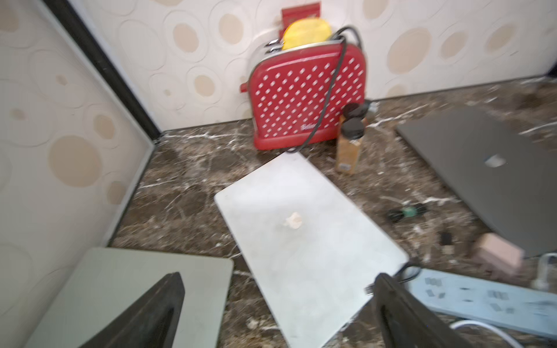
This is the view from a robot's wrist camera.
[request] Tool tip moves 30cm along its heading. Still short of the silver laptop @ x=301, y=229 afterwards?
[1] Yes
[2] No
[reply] 2
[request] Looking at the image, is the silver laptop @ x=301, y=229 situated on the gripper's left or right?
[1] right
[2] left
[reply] 1
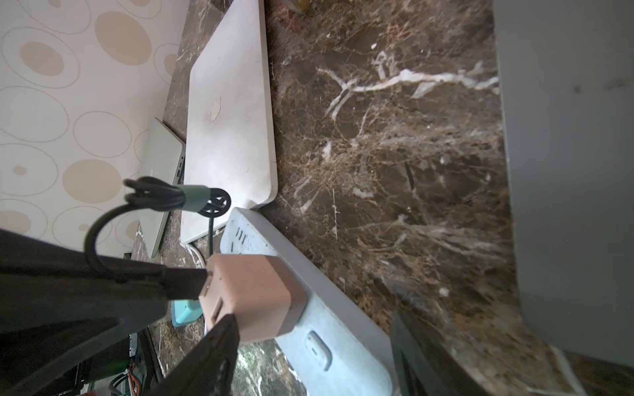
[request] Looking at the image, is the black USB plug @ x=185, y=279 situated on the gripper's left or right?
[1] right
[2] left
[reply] 2
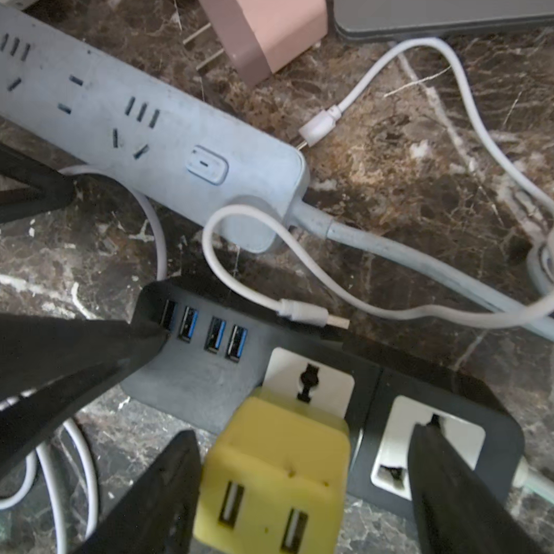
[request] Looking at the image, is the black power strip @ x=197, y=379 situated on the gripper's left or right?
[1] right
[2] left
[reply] 2
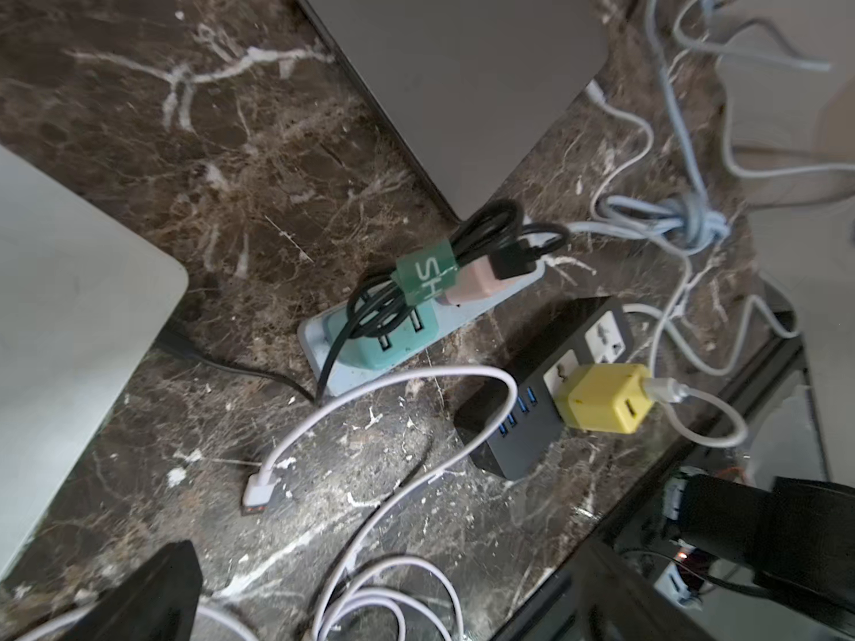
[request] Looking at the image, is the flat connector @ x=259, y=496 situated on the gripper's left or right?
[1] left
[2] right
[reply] 1
